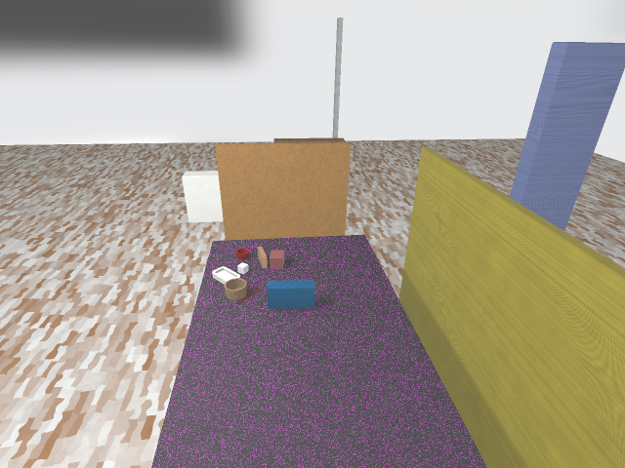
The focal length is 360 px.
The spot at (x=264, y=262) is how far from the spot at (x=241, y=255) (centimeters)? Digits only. 8.3
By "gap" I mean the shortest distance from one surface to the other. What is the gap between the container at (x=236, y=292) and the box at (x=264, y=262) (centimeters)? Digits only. 10.4
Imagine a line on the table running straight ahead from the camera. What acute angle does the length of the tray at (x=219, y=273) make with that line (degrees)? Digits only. 51
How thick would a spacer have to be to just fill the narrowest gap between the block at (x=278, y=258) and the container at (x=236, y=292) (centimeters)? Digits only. 11.4
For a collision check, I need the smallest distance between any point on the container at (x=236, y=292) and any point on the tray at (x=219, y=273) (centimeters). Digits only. 0.9
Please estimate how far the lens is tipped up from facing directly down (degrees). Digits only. 63
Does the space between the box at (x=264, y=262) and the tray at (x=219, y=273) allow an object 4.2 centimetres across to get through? Yes.
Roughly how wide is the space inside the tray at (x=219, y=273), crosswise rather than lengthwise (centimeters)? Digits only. 3.0
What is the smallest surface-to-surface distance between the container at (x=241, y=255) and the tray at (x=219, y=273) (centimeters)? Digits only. 6.7
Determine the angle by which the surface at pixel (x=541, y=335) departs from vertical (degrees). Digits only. 0
